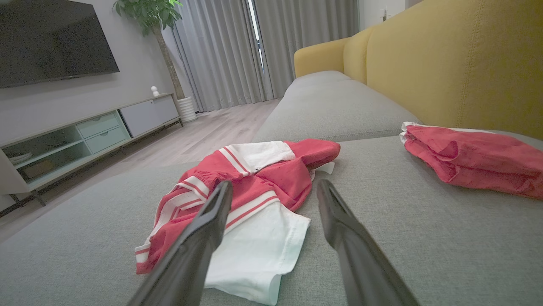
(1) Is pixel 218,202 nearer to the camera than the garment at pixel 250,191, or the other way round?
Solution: Pixel 218,202
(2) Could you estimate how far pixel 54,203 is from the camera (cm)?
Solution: 150.2 cm
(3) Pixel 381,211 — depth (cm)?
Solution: 24.4 cm
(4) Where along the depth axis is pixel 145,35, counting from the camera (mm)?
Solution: 2951 mm
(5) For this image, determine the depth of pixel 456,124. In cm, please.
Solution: 52.6 cm
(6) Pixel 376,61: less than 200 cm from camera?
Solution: Yes
